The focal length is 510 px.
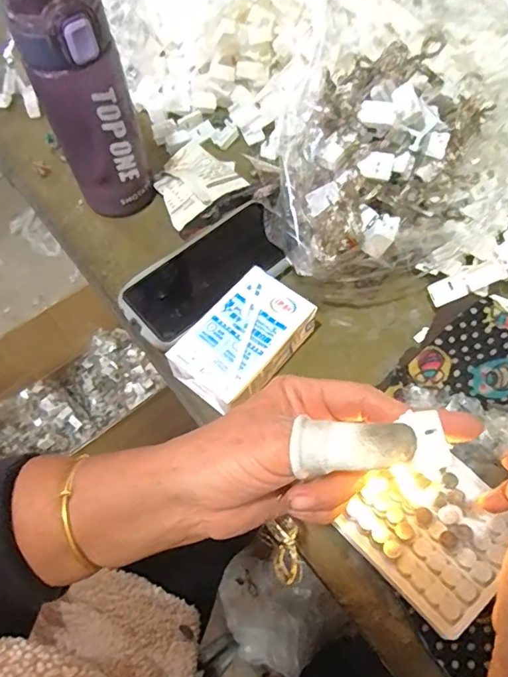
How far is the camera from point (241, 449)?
9.43 inches

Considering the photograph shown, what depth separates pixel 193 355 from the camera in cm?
38.5

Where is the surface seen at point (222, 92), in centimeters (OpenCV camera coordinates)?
(-3.4, -26.1, 55.8)

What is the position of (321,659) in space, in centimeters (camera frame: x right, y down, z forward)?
(10.9, 52.1, 79.7)

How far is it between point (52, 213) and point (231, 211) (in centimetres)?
18.1

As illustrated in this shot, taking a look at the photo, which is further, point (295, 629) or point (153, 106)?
point (295, 629)

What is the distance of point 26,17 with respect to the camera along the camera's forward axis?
355 millimetres

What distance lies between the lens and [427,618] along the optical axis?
0.32m

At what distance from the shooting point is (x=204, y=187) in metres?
0.48

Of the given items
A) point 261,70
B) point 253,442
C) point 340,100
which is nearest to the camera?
point 253,442

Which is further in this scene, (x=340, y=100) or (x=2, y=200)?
(x=2, y=200)

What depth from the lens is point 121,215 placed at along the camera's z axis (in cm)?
50.8

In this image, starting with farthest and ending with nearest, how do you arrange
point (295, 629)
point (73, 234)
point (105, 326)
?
point (105, 326), point (295, 629), point (73, 234)

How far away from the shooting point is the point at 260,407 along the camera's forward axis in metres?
0.26

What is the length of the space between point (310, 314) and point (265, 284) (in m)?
0.04

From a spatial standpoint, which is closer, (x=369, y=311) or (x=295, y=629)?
(x=369, y=311)

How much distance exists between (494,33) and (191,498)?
493 millimetres

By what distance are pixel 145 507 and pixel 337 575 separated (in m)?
0.17

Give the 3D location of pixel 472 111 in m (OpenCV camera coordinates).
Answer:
(0.181, -0.187, 0.435)

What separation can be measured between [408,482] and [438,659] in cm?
13.2

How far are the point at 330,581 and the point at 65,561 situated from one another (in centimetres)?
18.0

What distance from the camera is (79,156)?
1.502 feet

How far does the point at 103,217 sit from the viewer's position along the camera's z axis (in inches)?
20.10
